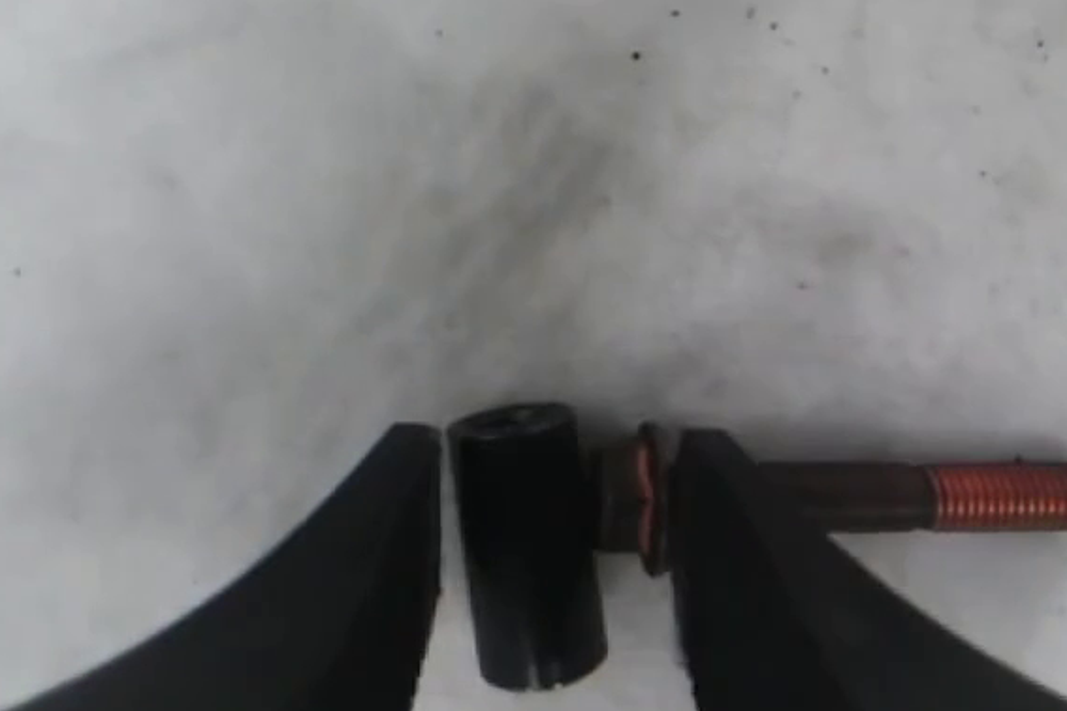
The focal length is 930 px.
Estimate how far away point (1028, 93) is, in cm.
14.0
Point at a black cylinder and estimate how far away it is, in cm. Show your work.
Pixel: (524, 501)
Edges: (513, 407), (549, 687)
Size in pixels = √((549 - 513)² + (687 - 407)²) = 282 px
Actual size ≈ 3.6 cm
Depth = focal length × actual size / size in pixels = 930 × 3.6 / 282 = 11.9 cm
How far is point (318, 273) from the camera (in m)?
0.135
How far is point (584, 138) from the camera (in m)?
0.137
